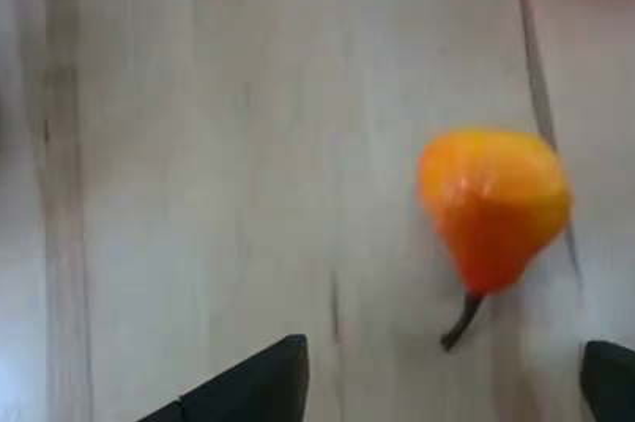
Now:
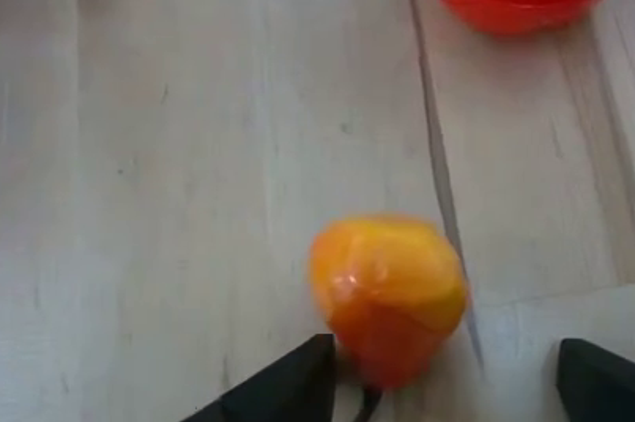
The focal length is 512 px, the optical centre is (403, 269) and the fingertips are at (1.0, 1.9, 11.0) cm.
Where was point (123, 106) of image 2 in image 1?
[234, 41]
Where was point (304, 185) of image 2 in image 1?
[405, 109]
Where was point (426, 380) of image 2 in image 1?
[522, 294]
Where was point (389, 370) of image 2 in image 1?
[493, 276]
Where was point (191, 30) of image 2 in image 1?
out of view
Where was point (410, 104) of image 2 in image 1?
[508, 29]
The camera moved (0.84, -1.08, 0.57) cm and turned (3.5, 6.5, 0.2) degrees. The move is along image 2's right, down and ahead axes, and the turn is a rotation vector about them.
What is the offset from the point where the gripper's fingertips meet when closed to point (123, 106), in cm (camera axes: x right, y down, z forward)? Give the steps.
In image 1: (234, 41)
Lens distortion: small
With the camera's turn undone = (234, 41) rotated by (-3.5, -6.5, -0.2) degrees = (171, 69)
Disparity in x = 171 - 123 = 48 px
Pixels from centre = 171 - 403 = -232 px
Depth = (focal length × move right - pixels from centre × move ahead) / disparity = (512 × 0.84 - (-232) × 0.57) / 48 = (430.08 - (-132.24)) / 48 = 562.32 / 48 = 11.7 cm
Right of the camera = (x - centre x) × depth / focal length = (123 - 403) × 11.7 / 512 = -6.4 cm
Down from the camera = (y - centre y) × depth / focal length = (106 - 269) × 11.7 / 512 = -3.7 cm
Offset = (right, down, depth) - fingertips = (-6.4, -3.7, 11.7) - (1.0, 1.9, 11.0) = (-7.4, -5.6, 0.7) cm
Is that point where the fingertips would close? no
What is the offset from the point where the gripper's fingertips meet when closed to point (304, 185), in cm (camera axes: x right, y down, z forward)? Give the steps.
In image 1: (405, 109)
Lens distortion: small
With the camera's turn undone = (405, 109) rotated by (-3.5, -6.5, -0.2) degrees = (347, 142)
Disparity in x = 347 - 304 = 43 px
Pixels from centre = 347 - 403 = -56 px
Depth = (focal length × move right - pixels from centre × move ahead) / disparity = (512 × 0.84 - (-56) × 0.57) / 43 = (430.08 - (-31.92)) / 43 = 462 / 43 = 10.7 cm
Right of the camera = (x - centre x) × depth / focal length = (304 - 403) × 10.7 / 512 = -2.1 cm
Down from the camera = (y - centre y) × depth / focal length = (185 - 269) × 10.7 / 512 = -1.8 cm
Offset = (right, down, depth) - fingertips = (-2.1, -1.8, 10.7) - (1.0, 1.9, 11.0) = (-3.1, -3.7, -0.3) cm
Is that point where the fingertips would close? no
